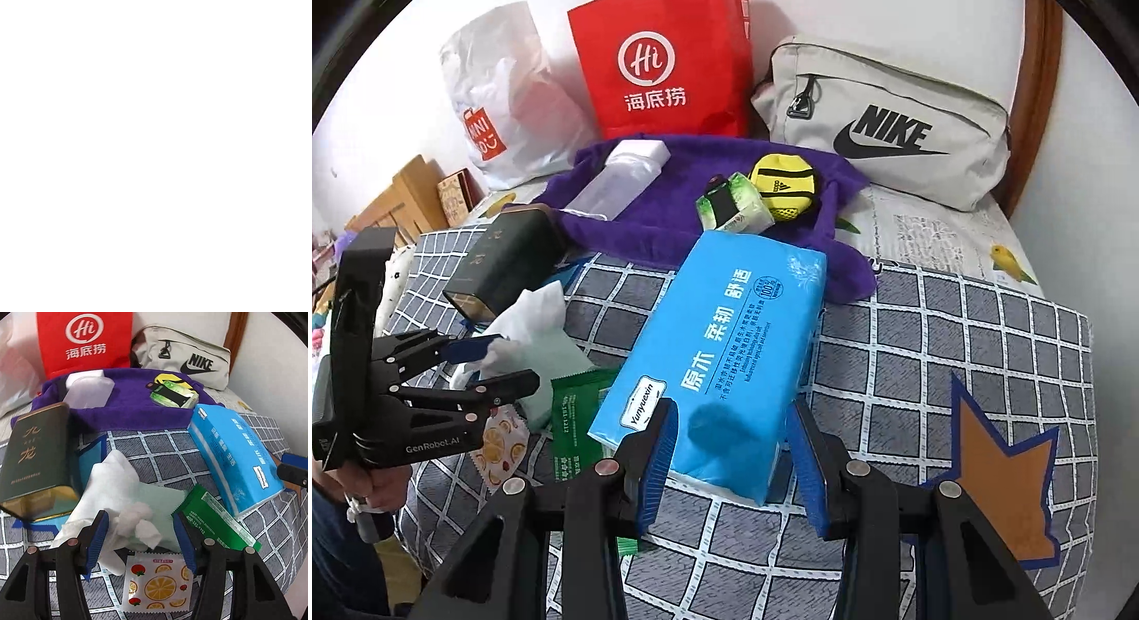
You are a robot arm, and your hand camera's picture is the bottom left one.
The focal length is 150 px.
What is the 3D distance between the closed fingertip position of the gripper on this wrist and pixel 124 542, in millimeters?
31

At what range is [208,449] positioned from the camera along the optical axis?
0.187m

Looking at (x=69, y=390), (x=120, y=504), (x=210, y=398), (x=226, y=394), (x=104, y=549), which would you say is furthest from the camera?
(x=226, y=394)

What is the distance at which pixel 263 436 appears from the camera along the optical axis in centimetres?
29.5

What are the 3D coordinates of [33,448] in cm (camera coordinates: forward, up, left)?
(9.4, 1.8, 10.5)

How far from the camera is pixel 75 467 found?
0.128 meters

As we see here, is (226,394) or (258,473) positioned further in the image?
(226,394)

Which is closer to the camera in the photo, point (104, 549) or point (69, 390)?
point (104, 549)

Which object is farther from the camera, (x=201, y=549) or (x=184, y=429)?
(x=184, y=429)

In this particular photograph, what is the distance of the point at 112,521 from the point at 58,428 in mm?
100

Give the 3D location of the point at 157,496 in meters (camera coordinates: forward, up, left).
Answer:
(0.149, -0.032, -0.004)

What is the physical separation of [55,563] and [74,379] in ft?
1.032

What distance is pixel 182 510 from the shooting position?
0.142m

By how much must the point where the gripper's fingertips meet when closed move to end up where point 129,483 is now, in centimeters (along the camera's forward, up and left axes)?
(0.4, 2.8, 1.1)

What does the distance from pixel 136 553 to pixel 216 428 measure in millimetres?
163

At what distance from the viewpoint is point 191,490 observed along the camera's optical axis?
0.158 metres

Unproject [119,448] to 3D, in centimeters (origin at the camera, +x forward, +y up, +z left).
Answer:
(18.3, 2.3, 4.3)

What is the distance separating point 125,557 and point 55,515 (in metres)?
0.083

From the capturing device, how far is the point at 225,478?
161mm

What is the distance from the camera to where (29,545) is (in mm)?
91

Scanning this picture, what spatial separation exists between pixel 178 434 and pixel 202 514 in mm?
128

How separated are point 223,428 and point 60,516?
8.42 inches

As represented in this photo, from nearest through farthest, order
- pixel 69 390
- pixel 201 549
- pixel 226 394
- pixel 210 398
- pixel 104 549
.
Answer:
1. pixel 201 549
2. pixel 104 549
3. pixel 69 390
4. pixel 210 398
5. pixel 226 394

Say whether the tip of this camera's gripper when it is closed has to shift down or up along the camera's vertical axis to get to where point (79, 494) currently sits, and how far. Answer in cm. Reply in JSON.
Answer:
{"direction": "up", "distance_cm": 2.0}

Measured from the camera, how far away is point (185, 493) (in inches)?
6.33

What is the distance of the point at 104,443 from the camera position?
0.185 meters

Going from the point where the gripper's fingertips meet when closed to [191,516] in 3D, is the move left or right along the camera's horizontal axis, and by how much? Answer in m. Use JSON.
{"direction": "right", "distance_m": 0.050}
